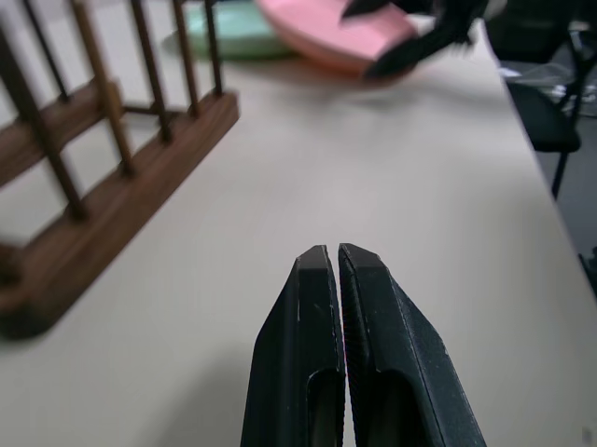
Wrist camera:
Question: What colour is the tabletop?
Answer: White or off-white.

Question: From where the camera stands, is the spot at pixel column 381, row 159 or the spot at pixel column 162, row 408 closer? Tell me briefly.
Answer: The spot at pixel column 162, row 408, by the look of it.

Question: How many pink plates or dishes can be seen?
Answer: One.

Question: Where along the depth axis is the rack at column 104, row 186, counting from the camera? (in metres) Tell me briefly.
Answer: Somewhere near 0.180 m.

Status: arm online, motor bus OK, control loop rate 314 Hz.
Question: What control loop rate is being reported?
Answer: 314 Hz.

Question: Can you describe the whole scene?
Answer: A dark gripper with its fingers together points out over a pale table. A brown wooden rack with upright pegs stands on the left, and a pink dish and a green dish are at the far end near another dark gripper-like shape. A black chair is partly visible in the background on the right.

